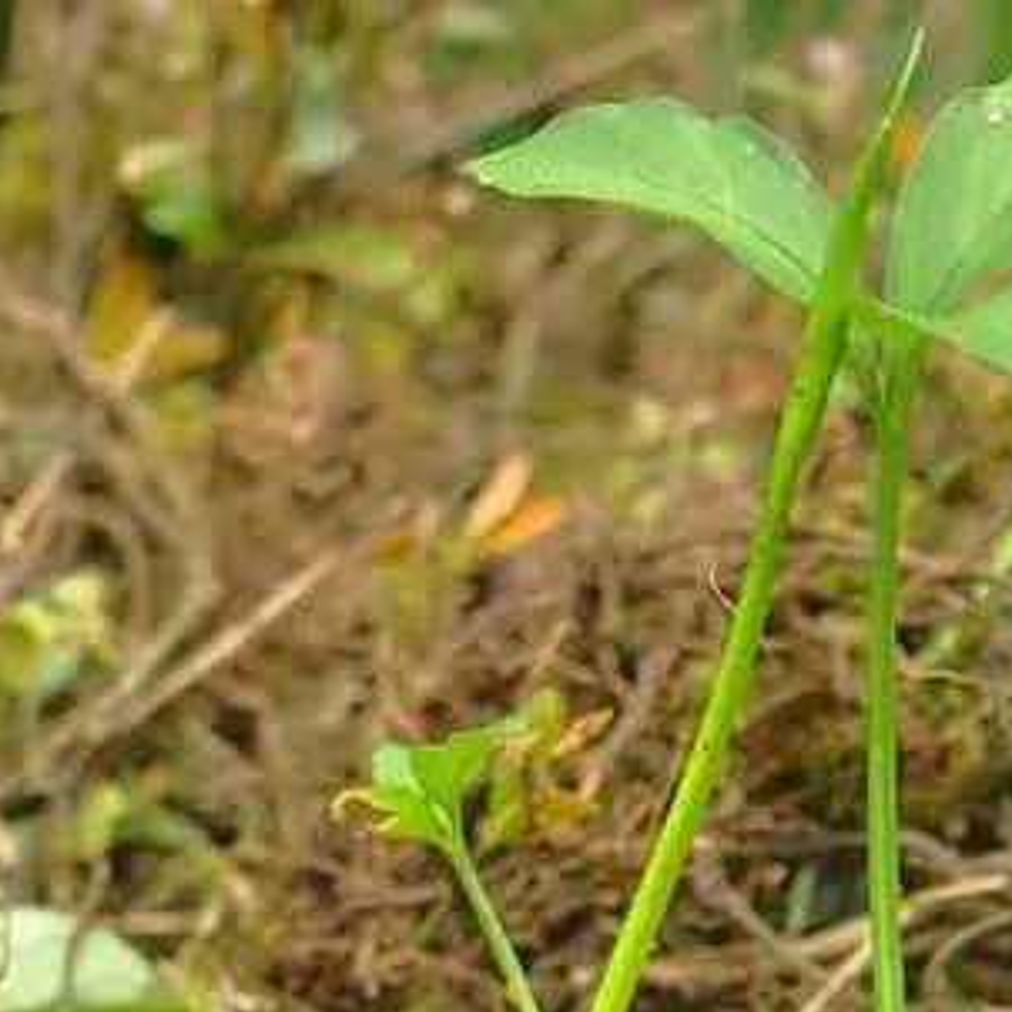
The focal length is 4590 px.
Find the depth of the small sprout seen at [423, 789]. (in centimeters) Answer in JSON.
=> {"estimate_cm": 64.1}
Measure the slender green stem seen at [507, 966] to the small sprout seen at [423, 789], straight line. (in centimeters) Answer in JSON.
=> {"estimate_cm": 2.8}
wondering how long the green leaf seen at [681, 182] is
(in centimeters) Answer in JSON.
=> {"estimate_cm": 4.6}
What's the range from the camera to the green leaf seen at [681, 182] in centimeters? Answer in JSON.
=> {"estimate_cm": 58.8}
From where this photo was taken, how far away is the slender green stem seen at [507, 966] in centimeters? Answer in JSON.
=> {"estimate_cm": 64.4}
